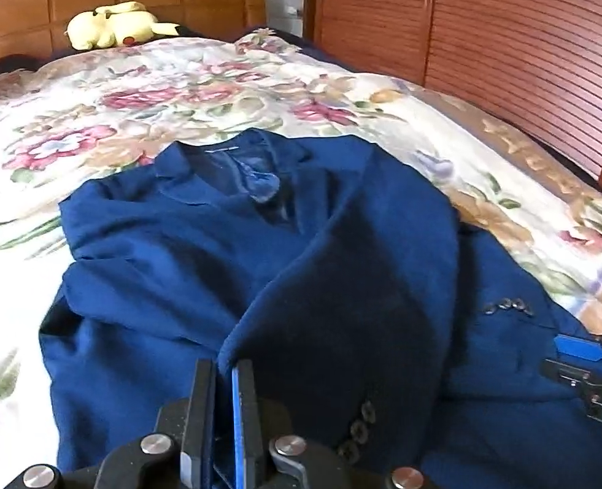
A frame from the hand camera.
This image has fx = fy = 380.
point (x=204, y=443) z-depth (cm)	7.1
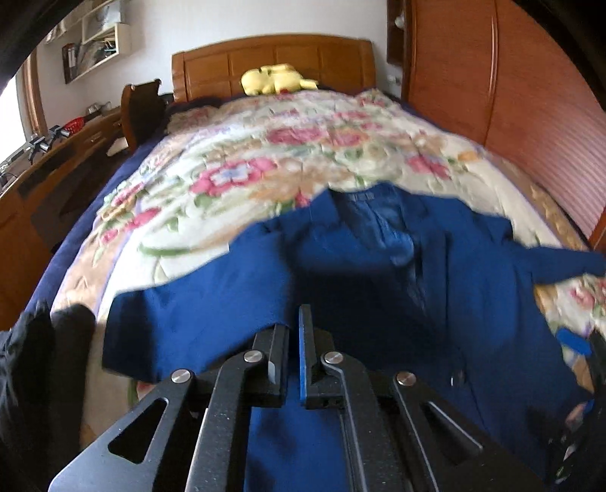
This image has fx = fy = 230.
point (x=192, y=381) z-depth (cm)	6.4
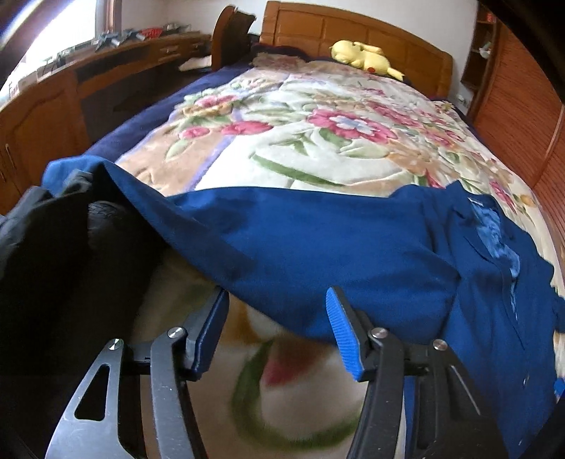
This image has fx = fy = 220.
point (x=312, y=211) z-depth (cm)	19.0
